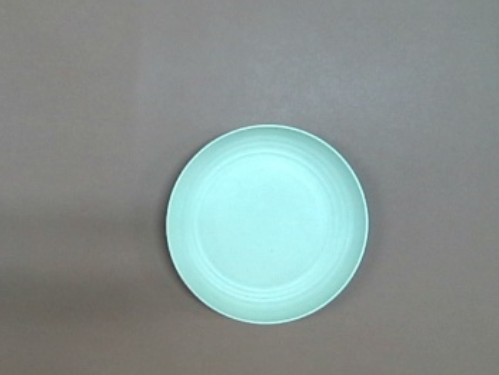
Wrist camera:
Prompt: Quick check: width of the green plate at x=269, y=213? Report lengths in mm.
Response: Best guess: 225mm.

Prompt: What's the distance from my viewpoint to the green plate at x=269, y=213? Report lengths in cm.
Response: The camera is 63.5cm from the green plate at x=269, y=213.

